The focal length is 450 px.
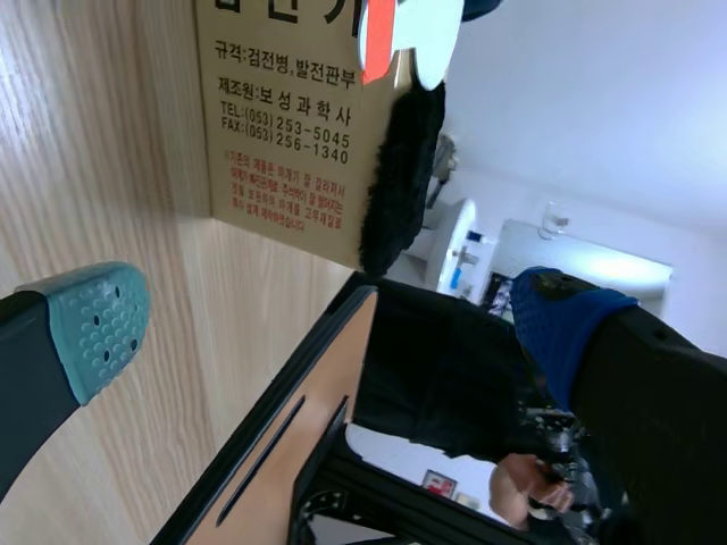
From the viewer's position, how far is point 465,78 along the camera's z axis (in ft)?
5.504

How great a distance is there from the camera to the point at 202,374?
12.28 inches

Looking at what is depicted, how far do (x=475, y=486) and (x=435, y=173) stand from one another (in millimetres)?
1681

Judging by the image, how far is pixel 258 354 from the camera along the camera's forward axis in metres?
0.388

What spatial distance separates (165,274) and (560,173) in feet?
7.087

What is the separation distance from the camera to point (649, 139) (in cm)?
160.4

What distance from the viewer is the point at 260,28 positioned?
0.192 meters

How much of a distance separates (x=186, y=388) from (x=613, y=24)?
1410 mm

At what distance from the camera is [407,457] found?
2.465m

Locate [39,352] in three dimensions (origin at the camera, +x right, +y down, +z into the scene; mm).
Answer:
(-56, 14, 74)

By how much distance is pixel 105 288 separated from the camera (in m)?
0.089

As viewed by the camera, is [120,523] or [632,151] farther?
[632,151]

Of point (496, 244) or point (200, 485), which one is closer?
point (200, 485)

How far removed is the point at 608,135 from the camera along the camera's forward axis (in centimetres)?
167.4

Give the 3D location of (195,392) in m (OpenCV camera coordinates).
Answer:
(-0.123, 0.086, 0.311)

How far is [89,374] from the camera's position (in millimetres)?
87

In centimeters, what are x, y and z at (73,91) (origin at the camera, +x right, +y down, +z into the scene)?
(-11.1, -6.7, 16.3)

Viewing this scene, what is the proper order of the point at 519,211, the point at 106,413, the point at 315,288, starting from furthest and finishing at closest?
the point at 519,211 > the point at 315,288 > the point at 106,413

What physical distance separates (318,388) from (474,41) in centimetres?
132.2

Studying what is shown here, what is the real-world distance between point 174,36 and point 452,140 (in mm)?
1919

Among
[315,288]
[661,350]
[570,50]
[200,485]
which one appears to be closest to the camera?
[661,350]

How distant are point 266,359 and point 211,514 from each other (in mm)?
146
